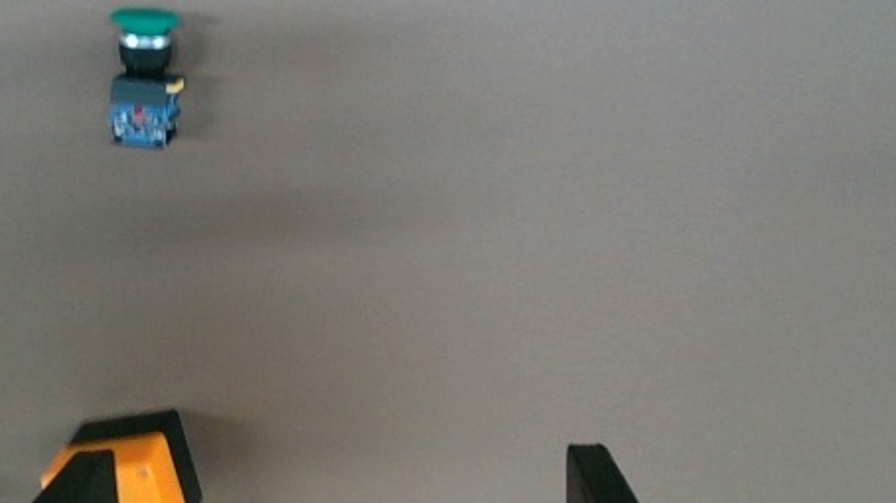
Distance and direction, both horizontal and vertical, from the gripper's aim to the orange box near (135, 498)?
148 millimeters left, 172 millimeters down

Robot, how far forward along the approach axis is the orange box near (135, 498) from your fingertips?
294 millimeters

